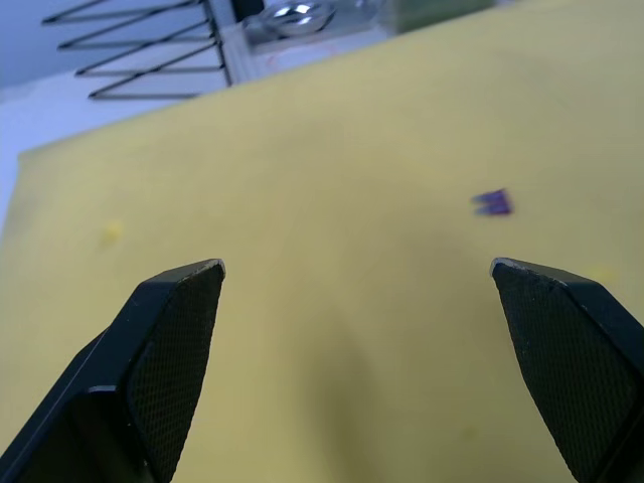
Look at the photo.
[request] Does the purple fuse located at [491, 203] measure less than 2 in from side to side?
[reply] yes
